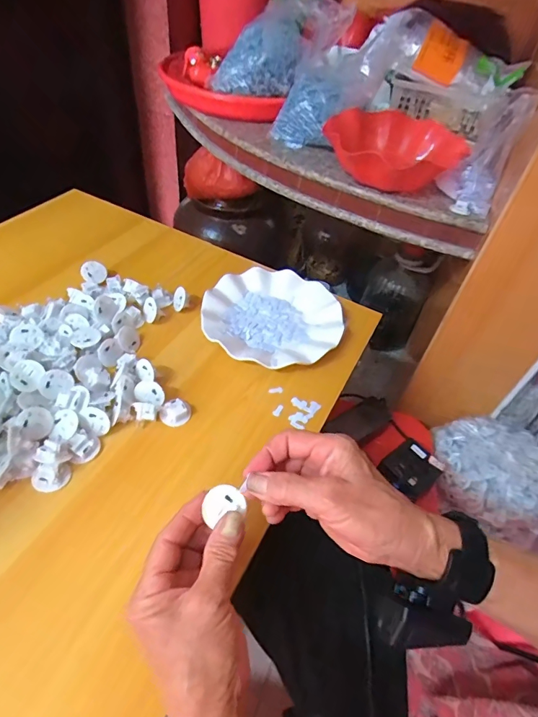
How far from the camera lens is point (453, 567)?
290 mm

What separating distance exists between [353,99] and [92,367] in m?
0.602

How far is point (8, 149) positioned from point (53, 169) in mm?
116

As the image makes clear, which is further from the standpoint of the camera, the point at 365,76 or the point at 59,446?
the point at 365,76

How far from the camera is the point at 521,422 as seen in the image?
0.835 metres

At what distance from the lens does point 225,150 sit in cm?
82.7

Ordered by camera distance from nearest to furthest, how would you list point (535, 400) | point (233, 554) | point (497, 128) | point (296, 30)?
1. point (233, 554)
2. point (497, 128)
3. point (296, 30)
4. point (535, 400)

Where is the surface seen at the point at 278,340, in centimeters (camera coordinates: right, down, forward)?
(1.2, -2.4, 54.7)

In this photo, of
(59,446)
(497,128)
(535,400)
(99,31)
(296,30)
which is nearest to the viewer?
(59,446)

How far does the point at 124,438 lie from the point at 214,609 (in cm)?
21.4

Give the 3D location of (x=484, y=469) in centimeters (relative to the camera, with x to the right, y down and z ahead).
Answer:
(38.5, 19.8, 74.6)

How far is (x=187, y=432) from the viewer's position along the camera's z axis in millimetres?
446

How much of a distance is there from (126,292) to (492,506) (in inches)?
27.50

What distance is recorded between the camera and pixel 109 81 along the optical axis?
105.1 cm

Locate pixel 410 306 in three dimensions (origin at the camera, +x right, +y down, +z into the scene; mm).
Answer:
(369, -136, 1090)

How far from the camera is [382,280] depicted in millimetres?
1048

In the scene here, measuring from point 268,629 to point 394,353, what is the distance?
88.9cm

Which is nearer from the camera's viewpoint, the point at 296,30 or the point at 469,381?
the point at 296,30

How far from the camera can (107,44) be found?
986 mm

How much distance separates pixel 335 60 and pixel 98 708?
105.1 cm

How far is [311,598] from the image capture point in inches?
17.64

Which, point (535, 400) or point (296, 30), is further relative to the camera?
point (535, 400)

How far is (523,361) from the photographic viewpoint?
31.47 inches
